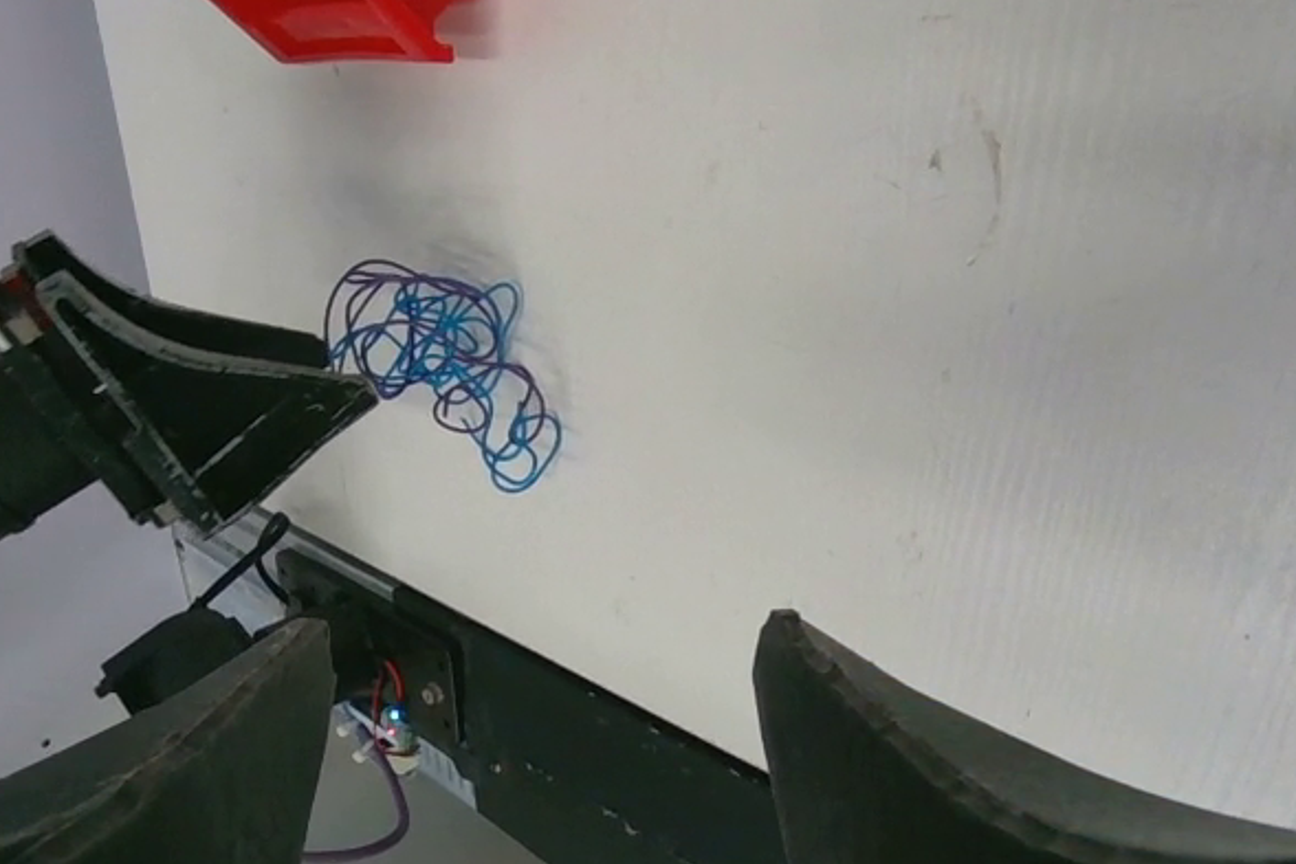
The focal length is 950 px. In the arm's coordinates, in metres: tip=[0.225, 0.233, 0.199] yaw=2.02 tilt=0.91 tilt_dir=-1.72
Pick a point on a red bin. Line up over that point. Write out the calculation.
Red bin: at (339, 36)
Going straight down, the gripper lands at: (1021, 381)
Offset right in the image ≈ -0.276 m
Offset up in the image ≈ 0.094 m
Image right, in the arm's axes = (cos(yaw), sin(yaw)) = (cos(2.02), sin(2.02)) = (-0.434, 0.901)
Image up, in the arm's axes = (-sin(yaw), cos(yaw)) = (-0.901, -0.434)
Move = offset right × image right + offset up × image up = -0.276 × (-0.434, 0.901) + 0.094 × (-0.901, -0.434) = (0.035, -0.289) m
Goal = tip + move = (0.225, 0.233) + (0.035, -0.289) = (0.260, -0.056) m
Distance to move = √(0.035² + (-0.289)²) = 0.291 m
Already lined up (within 0.02 m)? 0.291 ≥ 0.02, so no
